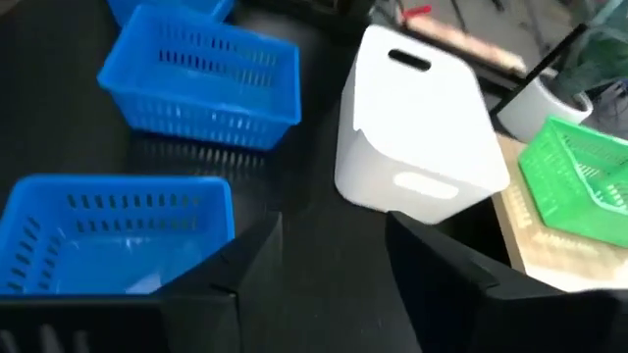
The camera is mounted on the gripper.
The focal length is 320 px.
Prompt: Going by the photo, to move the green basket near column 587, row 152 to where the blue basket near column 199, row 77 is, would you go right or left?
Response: left

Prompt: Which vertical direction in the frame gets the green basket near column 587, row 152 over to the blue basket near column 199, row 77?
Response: up

